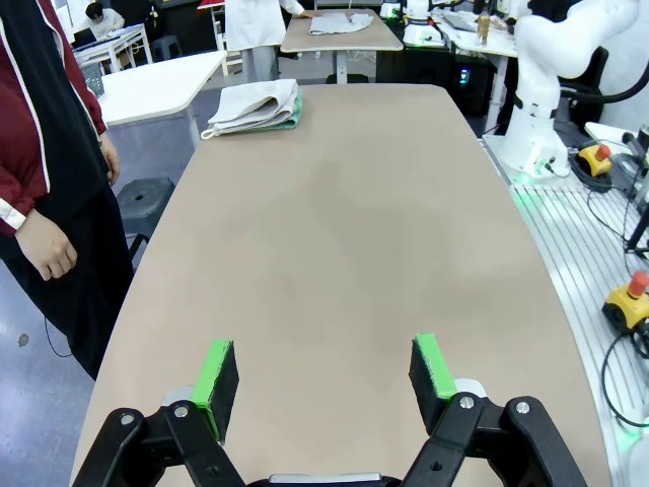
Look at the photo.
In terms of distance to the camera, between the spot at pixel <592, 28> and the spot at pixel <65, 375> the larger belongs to the spot at pixel <65, 375>.
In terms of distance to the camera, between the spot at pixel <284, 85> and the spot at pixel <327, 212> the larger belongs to the spot at pixel <284, 85>.
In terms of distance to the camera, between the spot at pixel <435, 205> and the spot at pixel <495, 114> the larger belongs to the spot at pixel <495, 114>.
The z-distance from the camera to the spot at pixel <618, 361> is 479 millimetres.
